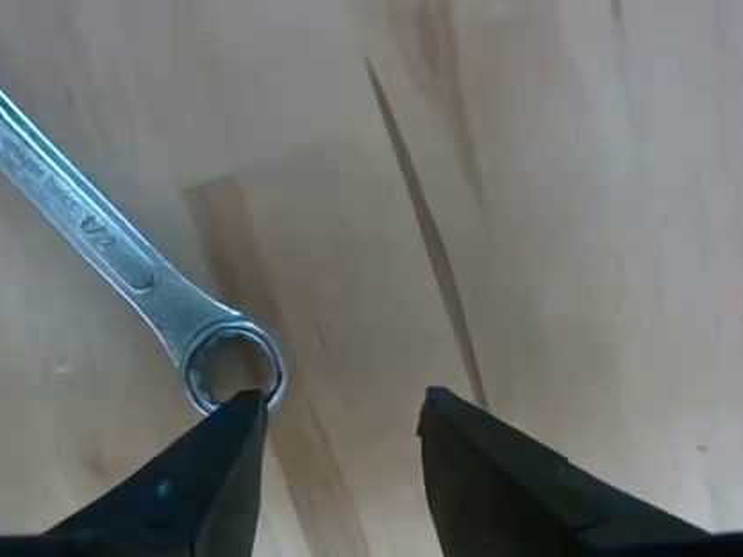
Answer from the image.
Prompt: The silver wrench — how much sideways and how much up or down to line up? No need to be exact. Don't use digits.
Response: Three centimetres to the left, then one centimetre up.

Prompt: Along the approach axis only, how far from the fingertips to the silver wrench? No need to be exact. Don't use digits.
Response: One centimetre.

